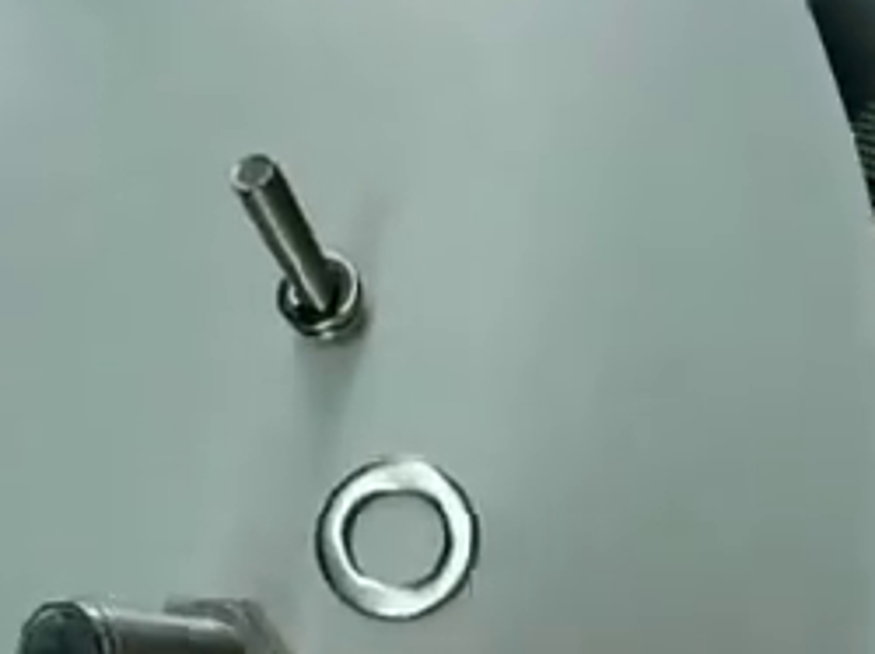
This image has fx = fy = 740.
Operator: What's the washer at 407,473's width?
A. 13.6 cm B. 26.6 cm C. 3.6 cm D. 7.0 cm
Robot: C
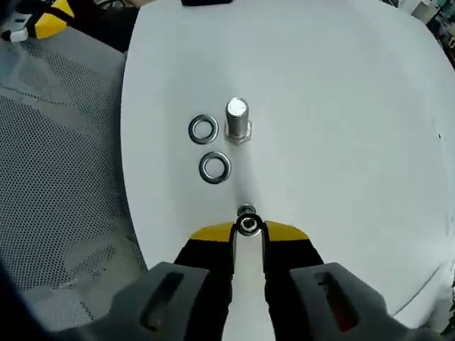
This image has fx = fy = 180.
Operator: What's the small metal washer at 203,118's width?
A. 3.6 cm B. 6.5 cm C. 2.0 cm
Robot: A
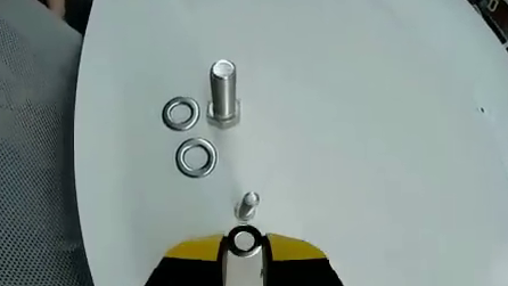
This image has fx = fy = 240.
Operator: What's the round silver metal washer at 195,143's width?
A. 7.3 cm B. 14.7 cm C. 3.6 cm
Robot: C
